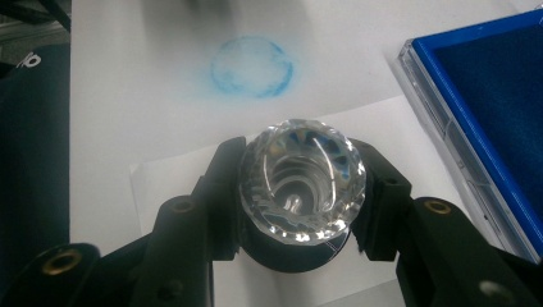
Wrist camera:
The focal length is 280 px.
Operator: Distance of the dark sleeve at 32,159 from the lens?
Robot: Maybe 175 millimeters.
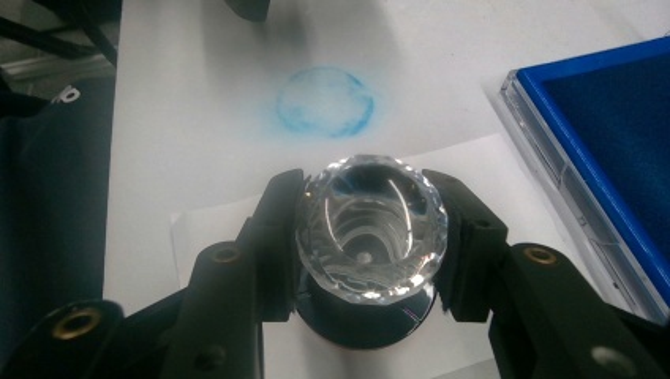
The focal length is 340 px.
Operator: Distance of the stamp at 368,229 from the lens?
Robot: Maybe 88 millimeters.
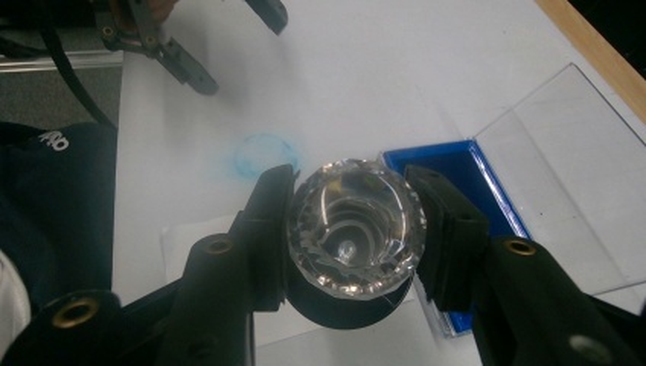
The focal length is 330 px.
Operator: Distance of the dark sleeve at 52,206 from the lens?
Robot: Maybe 244 millimeters.
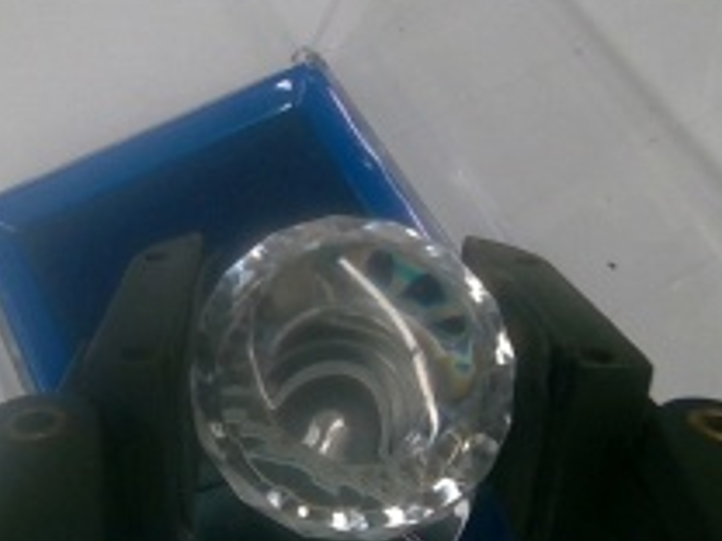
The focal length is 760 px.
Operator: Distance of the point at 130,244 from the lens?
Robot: Maybe 148 millimeters.
